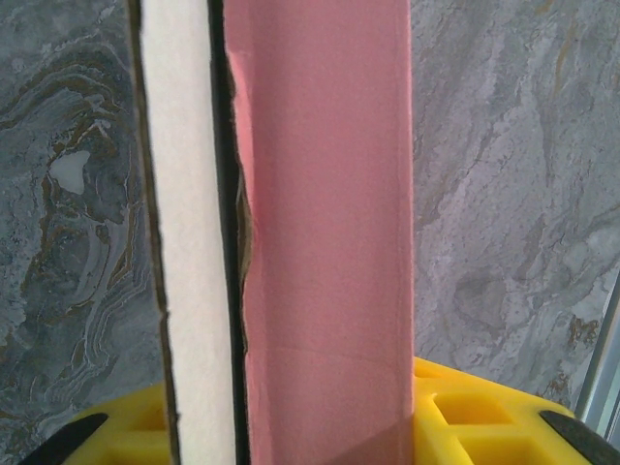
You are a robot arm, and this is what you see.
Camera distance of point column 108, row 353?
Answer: 19.7 cm
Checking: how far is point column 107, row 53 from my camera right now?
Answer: 17.9 cm
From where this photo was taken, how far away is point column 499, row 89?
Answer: 19.1 cm
